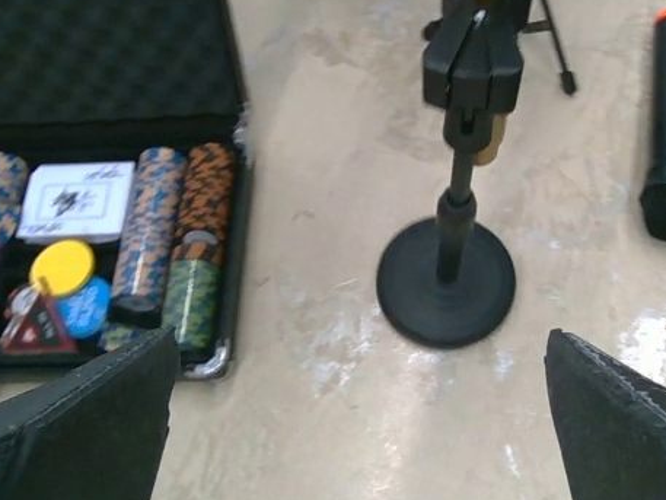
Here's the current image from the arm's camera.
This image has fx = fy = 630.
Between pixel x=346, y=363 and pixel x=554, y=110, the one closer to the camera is pixel x=346, y=363.
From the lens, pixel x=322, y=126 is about 592 mm away.
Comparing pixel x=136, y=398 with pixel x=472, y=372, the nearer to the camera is pixel x=136, y=398.
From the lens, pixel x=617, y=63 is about 578 mm away.
